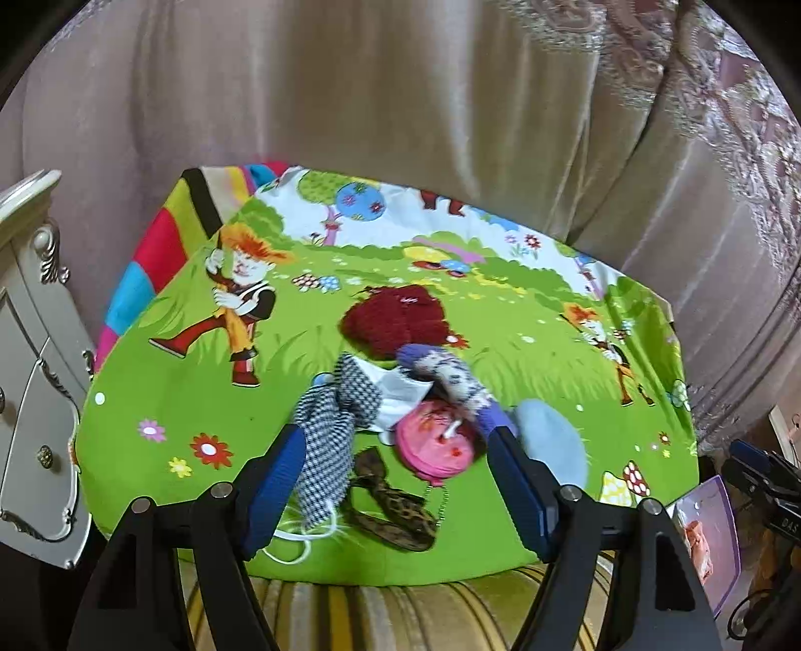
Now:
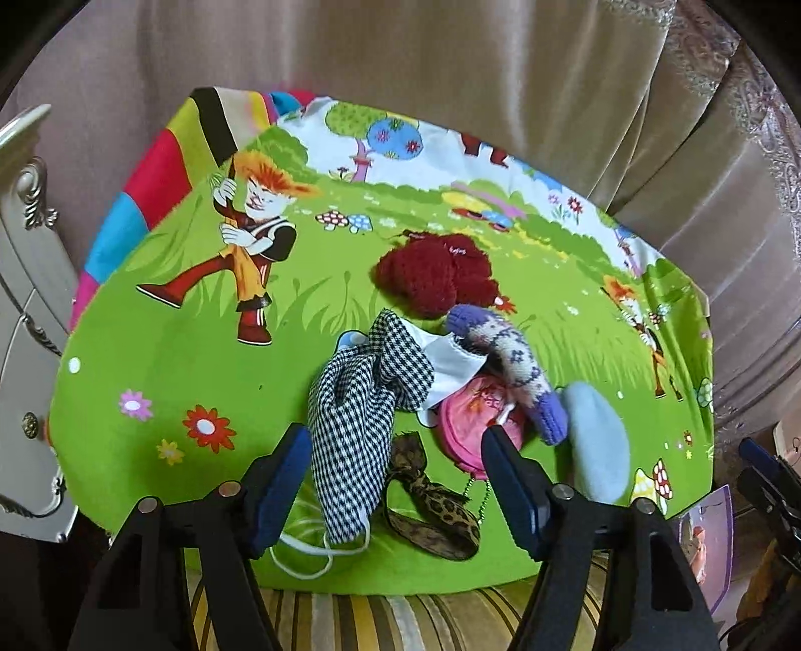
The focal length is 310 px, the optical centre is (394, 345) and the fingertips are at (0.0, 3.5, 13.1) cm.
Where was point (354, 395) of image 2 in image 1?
[323, 419]
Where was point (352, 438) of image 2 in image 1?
[321, 452]
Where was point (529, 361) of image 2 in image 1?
[467, 382]
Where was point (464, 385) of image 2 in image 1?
[415, 408]
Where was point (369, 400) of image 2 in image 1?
[333, 421]
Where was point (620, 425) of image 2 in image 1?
[575, 433]
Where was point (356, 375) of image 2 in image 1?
[324, 404]
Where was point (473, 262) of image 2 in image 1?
[424, 308]
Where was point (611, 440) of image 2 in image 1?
[566, 447]
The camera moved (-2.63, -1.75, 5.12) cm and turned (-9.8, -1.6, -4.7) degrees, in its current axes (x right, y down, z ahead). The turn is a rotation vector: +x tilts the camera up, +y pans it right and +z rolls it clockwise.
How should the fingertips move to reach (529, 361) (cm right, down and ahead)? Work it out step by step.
Match in image 1: (467, 382)
Lens distortion: too large to triangulate
Depth by eye: about 19.3 cm
Right of the camera: about 9.1 cm
Down from the camera: about 1.0 cm
From the fingertips = (right, down, depth) - fingertips = (9.1, 1.0, 19.3) - (0.0, 3.5, 13.1) = (9.1, -2.5, 6.2) cm
Is that point where the fingertips would close? no
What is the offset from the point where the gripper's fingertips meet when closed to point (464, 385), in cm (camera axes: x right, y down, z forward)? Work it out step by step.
Match in image 1: (415, 408)
Lens distortion: small
With the camera's turn undone = (415, 408) rotated by (9.8, 1.6, 4.7) degrees = (420, 356)
Disparity in x = 420 - 464 = -44 px
Pixels from centre = 420 - 394 = 26 px
Depth = (focal length * move right - pixels from centre * move ahead) / disparity = (310 * (-2.63) - 26 * 5.12) / (-44) = (-815.3 - 133.12) / (-44) = -948.42 / (-44) = 21.6 cm
Right of the camera = (x - centre x) * depth / focal length = (464 - 394) * 21.6 / 310 = 4.9 cm
Down from the camera = (y - centre y) * depth / focal length = (385 - 345) * 21.6 / 310 = 2.8 cm
From the fingertips = (right, down, depth) - fingertips = (4.9, 2.8, 21.6) - (0.0, 3.5, 13.1) = (4.9, -0.7, 8.5) cm
Is that point where the fingertips would close? no
